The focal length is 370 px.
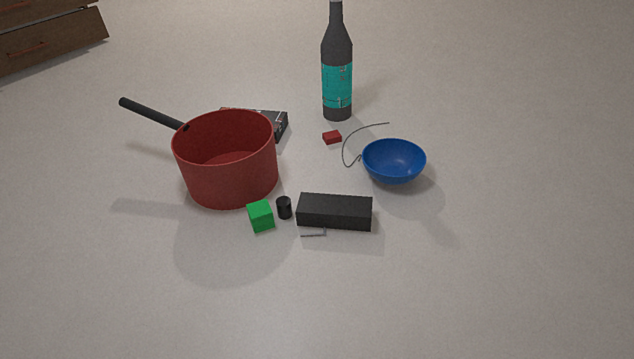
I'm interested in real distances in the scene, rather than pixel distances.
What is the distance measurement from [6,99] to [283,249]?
1.092 metres

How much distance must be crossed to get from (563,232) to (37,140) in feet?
3.989

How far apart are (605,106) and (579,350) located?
2.397ft

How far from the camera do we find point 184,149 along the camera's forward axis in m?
0.771

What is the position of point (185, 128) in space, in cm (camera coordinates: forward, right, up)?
(76.4, -27.2, 10.6)

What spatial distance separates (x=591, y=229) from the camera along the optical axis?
2.134 feet

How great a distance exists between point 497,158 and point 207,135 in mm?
642

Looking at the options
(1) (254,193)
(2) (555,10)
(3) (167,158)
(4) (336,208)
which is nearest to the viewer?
(4) (336,208)

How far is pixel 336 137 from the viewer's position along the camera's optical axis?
873mm

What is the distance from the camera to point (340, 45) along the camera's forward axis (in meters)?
0.831

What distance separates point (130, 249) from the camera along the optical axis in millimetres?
665

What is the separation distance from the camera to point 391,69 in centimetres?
117.7

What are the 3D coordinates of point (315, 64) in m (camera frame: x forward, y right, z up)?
(1.230, -0.004, 0.383)

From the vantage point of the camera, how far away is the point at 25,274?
2.081 ft

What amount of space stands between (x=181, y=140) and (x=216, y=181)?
0.492ft

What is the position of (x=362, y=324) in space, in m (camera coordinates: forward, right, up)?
(0.538, 0.066, -0.211)

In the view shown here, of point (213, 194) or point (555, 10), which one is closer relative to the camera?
point (213, 194)

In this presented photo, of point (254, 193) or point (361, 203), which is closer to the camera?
point (361, 203)

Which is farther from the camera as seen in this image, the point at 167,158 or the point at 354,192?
the point at 167,158

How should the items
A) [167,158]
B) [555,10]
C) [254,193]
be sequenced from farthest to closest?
[555,10], [167,158], [254,193]

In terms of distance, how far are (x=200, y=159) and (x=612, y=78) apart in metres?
1.162

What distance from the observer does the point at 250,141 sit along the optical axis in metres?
0.849

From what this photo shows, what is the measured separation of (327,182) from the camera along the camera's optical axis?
77.9 centimetres
